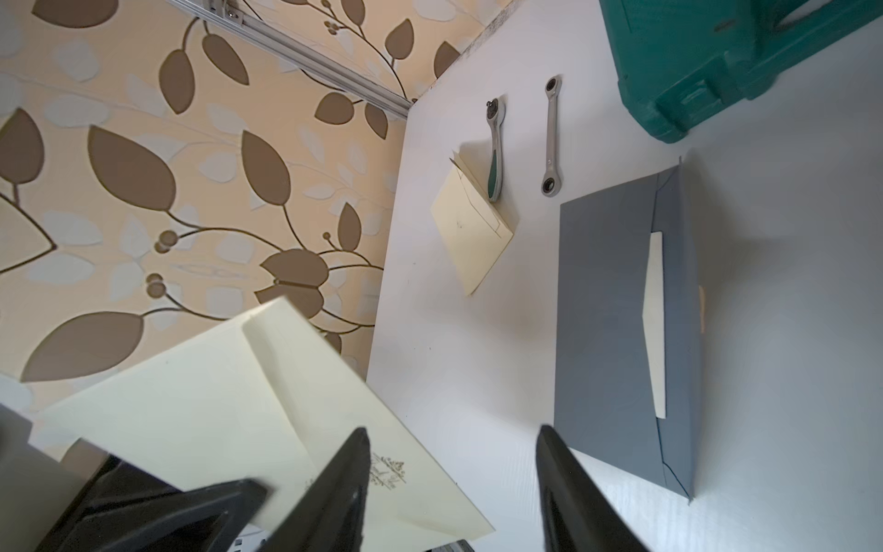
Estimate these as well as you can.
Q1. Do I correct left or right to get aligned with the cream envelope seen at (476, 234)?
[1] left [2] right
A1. 2

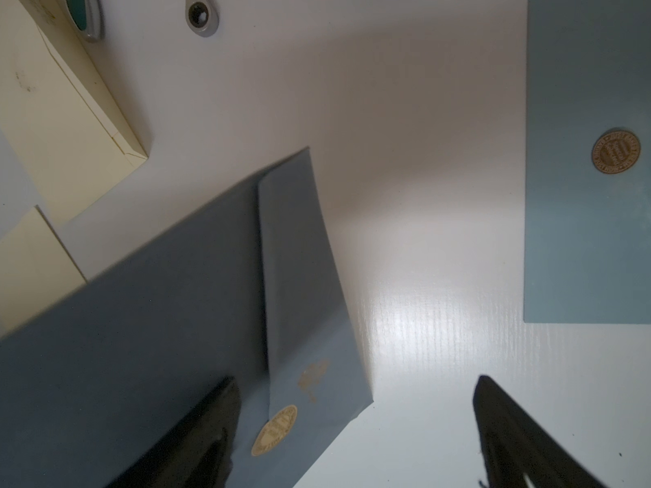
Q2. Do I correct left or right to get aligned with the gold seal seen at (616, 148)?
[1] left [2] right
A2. 2

